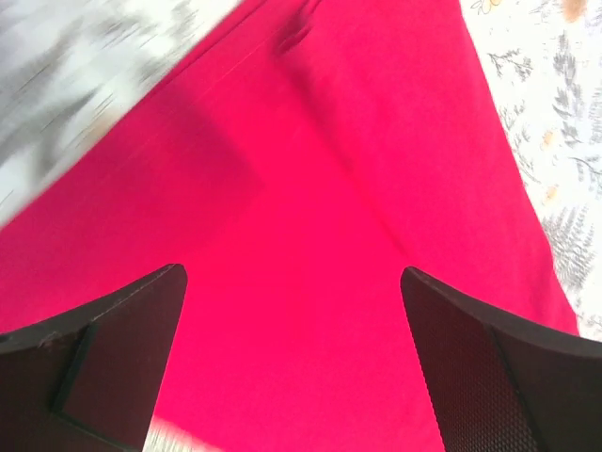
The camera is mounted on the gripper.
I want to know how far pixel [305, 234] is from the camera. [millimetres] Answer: ~247 millimetres.
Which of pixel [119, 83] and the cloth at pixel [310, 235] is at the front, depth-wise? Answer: Pixel [119, 83].
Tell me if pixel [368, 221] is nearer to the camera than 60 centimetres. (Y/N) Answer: Y.
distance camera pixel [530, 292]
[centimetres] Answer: ~37.4 centimetres.
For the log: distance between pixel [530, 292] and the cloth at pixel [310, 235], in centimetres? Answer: ~26.9 centimetres.
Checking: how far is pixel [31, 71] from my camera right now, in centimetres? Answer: ~16.2 centimetres.
